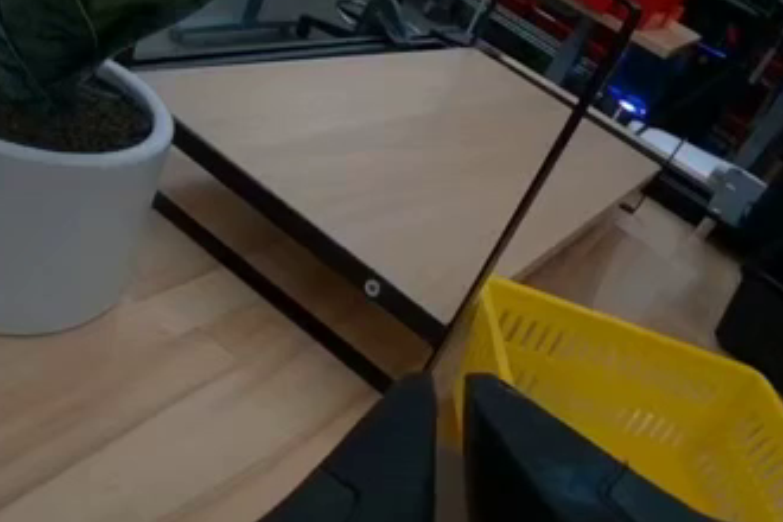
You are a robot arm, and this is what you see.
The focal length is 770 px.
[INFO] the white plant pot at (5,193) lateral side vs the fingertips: left
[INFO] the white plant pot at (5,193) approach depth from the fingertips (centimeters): 13
